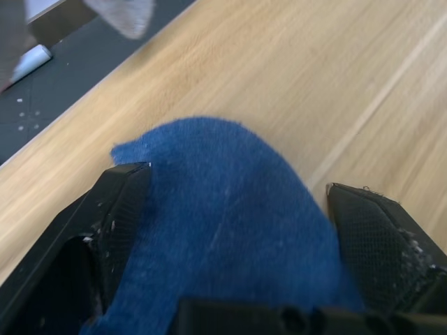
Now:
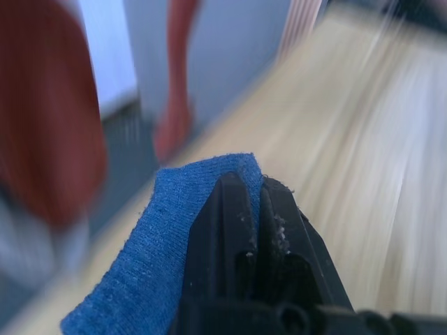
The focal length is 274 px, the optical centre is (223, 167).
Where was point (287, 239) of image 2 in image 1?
on the gripper
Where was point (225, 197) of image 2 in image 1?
on the gripper
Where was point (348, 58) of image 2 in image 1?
out of view
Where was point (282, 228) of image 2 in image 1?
on the gripper
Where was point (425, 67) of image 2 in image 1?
out of view
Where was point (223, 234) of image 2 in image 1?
on the gripper
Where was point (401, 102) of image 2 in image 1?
out of view
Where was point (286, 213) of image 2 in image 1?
on the gripper
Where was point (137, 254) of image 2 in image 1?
on the gripper
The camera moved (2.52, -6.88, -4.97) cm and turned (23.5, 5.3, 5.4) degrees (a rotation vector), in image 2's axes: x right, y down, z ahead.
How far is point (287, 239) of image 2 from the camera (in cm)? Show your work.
Match in image 1: it moves with the camera, so can't triangulate
Depth by eye ≈ 6.4 cm
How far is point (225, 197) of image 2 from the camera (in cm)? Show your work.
Match in image 1: it moves with the camera, so can't triangulate
Depth by eye ≈ 7.5 cm
